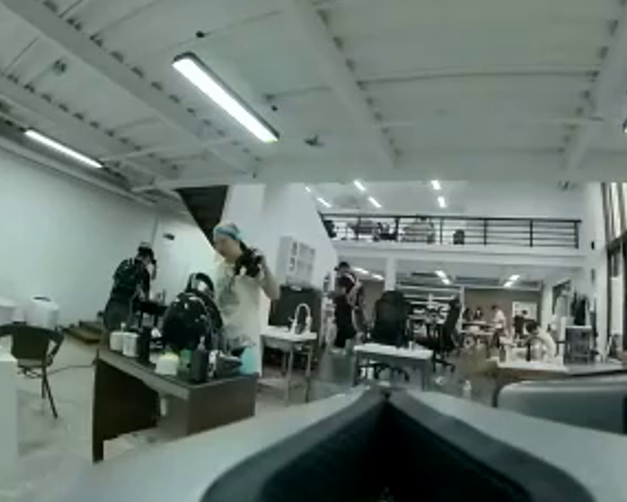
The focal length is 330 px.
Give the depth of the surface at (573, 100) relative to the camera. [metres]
1.96
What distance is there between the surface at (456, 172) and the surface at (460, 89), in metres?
1.18
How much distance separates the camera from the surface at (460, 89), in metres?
2.25
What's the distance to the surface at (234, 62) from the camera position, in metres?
2.46
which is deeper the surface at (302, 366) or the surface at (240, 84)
surface at (302, 366)
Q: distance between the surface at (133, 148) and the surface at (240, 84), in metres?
2.58
